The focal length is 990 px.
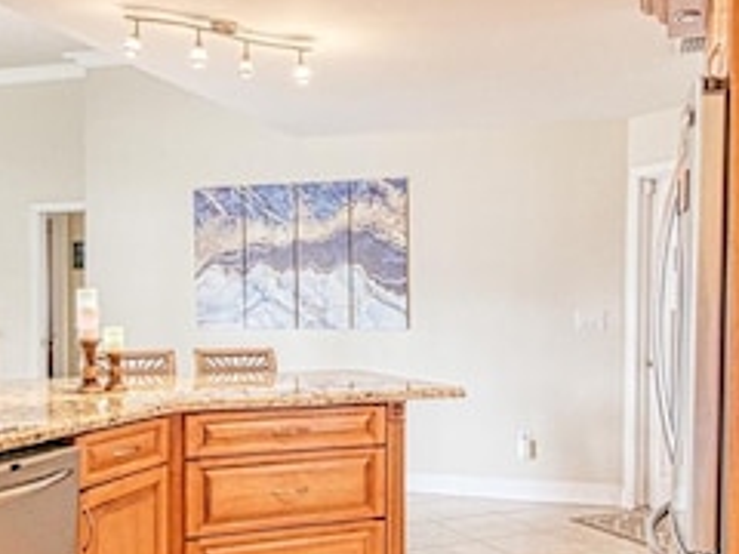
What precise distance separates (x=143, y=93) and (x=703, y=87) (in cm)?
513

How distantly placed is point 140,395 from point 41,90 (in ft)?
13.3

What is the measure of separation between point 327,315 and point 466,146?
1389 mm

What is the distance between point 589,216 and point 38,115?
3.77 m

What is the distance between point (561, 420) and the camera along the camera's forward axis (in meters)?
5.96

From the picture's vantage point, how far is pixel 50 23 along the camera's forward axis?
3961 mm

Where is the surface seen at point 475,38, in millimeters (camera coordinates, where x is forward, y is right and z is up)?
(4108, 432, 966)

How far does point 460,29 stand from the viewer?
13.0ft

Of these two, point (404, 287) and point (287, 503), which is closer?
point (287, 503)

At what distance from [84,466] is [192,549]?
0.69m

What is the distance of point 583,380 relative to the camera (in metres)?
5.94

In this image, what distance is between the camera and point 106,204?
22.1 feet

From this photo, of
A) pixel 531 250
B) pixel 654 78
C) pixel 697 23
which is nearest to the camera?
pixel 697 23

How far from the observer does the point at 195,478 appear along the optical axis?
10.9ft

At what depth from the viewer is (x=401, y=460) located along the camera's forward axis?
3.74m

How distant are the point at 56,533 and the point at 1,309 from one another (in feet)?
14.6

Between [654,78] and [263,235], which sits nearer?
[654,78]

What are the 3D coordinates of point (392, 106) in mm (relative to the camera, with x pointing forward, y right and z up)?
(5498, 125, 928)

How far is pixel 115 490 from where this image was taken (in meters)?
2.96

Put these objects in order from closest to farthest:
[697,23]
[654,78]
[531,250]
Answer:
[697,23], [654,78], [531,250]

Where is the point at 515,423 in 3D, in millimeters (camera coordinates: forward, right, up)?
(6048, 898, -909)

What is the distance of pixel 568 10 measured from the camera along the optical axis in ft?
12.3

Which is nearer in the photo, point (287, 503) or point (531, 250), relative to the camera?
point (287, 503)
